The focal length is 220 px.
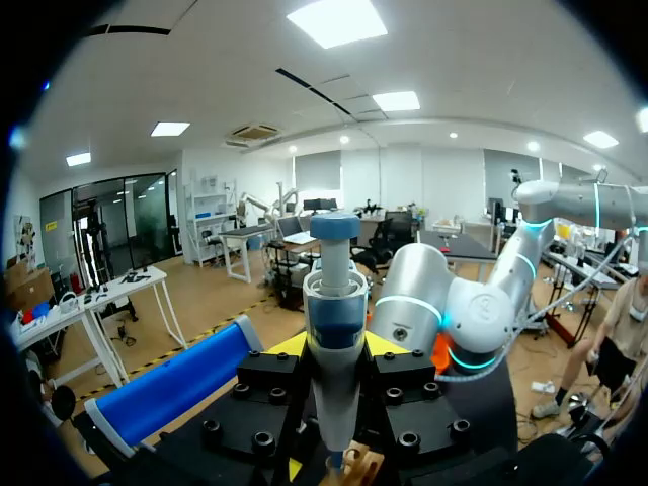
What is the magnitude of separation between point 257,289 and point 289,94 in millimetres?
2697

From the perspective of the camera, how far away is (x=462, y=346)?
225mm

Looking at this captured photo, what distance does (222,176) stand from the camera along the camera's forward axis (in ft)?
14.46

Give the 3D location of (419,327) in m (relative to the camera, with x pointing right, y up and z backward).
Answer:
(0.101, -0.088, -0.230)

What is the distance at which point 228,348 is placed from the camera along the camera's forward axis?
257 millimetres

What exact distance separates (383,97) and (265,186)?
421.2 centimetres

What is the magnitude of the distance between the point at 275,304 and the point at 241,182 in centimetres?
383.3

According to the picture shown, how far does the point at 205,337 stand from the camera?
5.613ft

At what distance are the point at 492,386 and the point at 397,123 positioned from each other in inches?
150.59

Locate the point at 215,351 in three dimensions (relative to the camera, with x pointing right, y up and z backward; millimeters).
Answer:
(-162, -135, -238)

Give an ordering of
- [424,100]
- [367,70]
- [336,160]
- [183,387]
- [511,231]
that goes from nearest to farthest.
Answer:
[183,387], [367,70], [424,100], [511,231], [336,160]

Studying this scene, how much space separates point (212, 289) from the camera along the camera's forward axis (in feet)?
9.23

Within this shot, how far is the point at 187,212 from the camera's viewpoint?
3.82 m

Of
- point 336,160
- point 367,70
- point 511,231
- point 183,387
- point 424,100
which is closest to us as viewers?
point 183,387

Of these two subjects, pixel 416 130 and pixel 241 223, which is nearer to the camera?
pixel 416 130

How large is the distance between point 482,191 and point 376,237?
11.878 ft

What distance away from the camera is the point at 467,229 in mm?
4287

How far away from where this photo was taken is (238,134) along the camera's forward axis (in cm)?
336.0

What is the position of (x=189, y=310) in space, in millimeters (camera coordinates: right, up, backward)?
(-1802, -717, -2180)

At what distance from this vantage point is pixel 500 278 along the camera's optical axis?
313 millimetres

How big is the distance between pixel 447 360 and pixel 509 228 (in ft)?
15.08

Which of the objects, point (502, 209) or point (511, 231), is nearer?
point (511, 231)

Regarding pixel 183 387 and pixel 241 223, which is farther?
pixel 241 223
